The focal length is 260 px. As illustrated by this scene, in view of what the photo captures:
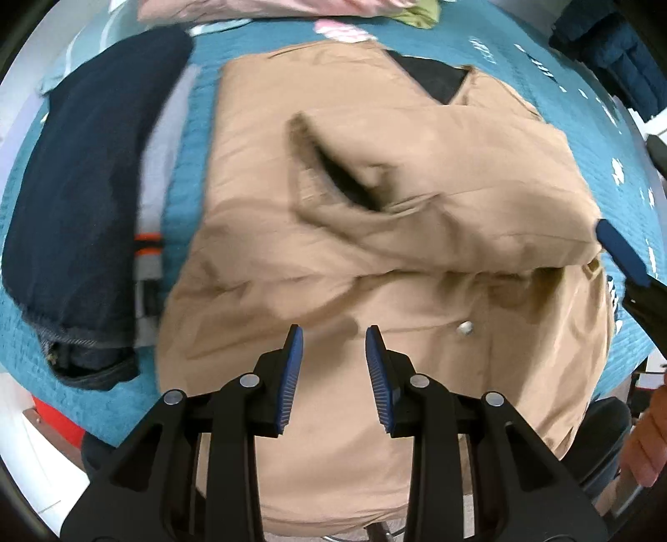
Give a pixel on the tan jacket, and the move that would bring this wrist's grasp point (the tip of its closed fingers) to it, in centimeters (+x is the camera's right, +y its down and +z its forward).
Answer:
[375, 259], offset (2.7, -4.1, 3.2)

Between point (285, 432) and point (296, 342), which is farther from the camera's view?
point (285, 432)

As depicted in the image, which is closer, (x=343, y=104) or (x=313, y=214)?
(x=313, y=214)

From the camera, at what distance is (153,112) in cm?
13.7

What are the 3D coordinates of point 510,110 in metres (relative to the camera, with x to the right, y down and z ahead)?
(0.218, -0.194, 0.212)

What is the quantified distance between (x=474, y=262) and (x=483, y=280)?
0.101 ft

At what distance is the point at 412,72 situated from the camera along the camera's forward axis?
0.208 meters

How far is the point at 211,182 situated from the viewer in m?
0.149

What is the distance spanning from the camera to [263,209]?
14.1cm

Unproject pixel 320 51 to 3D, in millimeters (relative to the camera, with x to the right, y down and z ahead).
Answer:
(-13, -216, 186)

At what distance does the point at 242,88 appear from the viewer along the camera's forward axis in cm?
15.4

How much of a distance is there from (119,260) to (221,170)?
0.089m

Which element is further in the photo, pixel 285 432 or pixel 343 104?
pixel 343 104

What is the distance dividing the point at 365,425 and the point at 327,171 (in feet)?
0.545

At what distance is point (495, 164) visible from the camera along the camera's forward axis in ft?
0.504

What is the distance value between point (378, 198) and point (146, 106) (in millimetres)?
192

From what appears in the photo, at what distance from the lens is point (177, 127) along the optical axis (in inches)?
6.92

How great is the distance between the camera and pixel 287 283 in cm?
14.8
